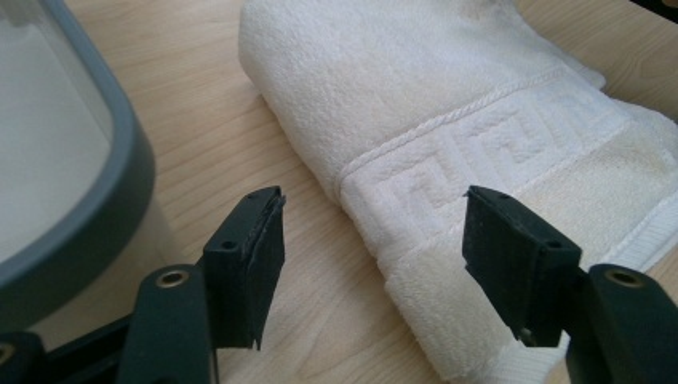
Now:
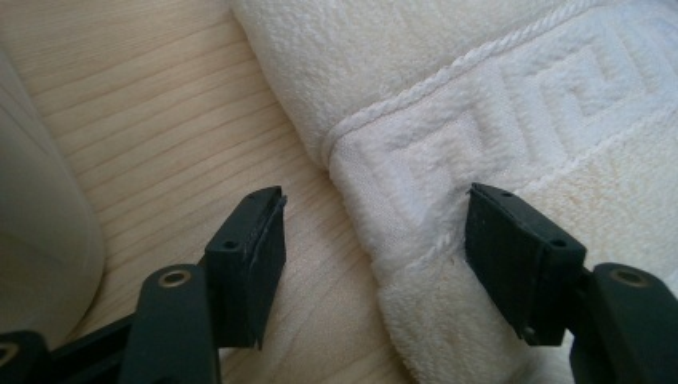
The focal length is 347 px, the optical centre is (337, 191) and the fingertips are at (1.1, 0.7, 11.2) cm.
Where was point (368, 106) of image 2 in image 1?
[359, 155]
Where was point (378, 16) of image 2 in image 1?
[363, 99]
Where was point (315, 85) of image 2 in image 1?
[325, 146]
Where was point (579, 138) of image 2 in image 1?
[514, 178]
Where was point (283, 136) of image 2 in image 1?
[306, 190]
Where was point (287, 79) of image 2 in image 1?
[307, 145]
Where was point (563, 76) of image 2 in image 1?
[497, 136]
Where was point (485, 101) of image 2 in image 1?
[443, 151]
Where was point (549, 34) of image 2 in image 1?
[483, 110]
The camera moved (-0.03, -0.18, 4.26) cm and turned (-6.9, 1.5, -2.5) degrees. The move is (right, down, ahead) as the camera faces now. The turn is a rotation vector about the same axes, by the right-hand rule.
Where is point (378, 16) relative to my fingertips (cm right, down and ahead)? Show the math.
Match in image 1: (363, 99)
Lens distortion: small
Corrected for the turn = (363, 99) rotated by (6.9, -1.5, 2.5) degrees = (360, 54)
Disparity in y = 54 − 16 = 38 px
Pixels from centre = 54 − 191 = -137 px
Depth = (focal length × move down − pixels from centre × move ahead) ÷ disparity = (347 × (-0.18) − (-137) × 4.26) ÷ 38 = (-62.46 − (-583.62)) ÷ 38 = 521.16 ÷ 38 = 13.7 cm
Right of the camera = (x − centre x) × depth ÷ focal length = (378 − 337) × 13.7 ÷ 347 = 1.6 cm
Down from the camera = (y − centre y) × depth ÷ focal length = (16 − 191) × 13.7 ÷ 347 = -6.9 cm
Offset = (right, down, depth) − fingertips = (1.6, -6.9, 13.7) − (1.1, 0.7, 11.2) = (0.5, -7.6, 2.5) cm
Between the fingers? no
